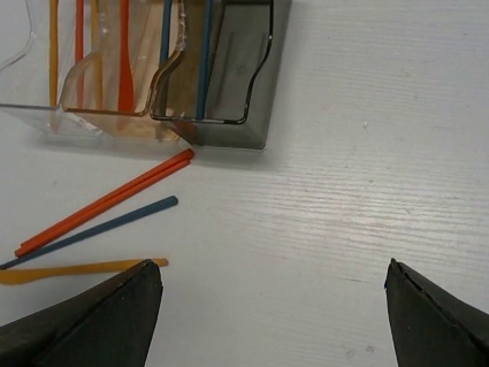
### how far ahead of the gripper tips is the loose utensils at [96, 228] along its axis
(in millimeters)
Counting only the direction the gripper points, the loose utensils at [96, 228] is ahead of the jaw tips by 172mm.

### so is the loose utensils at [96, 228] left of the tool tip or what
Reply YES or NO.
YES.

